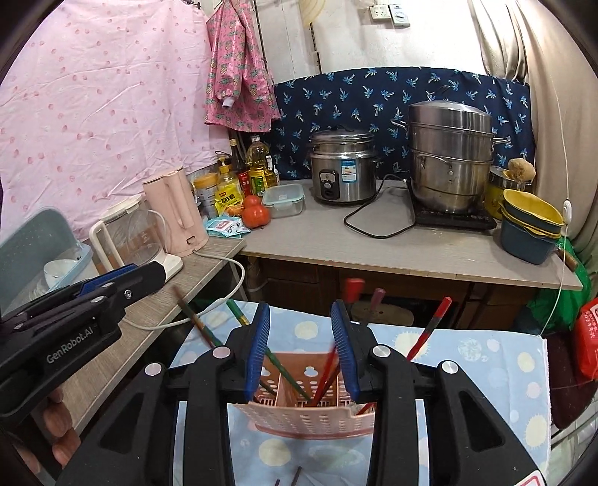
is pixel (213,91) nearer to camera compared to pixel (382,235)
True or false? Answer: false
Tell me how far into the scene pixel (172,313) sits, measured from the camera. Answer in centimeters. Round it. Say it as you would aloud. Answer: forty-two centimetres
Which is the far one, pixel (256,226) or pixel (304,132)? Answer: pixel (304,132)
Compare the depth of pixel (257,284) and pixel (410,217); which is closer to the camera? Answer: pixel (410,217)
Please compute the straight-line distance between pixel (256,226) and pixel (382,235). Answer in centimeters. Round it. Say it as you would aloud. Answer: forty centimetres
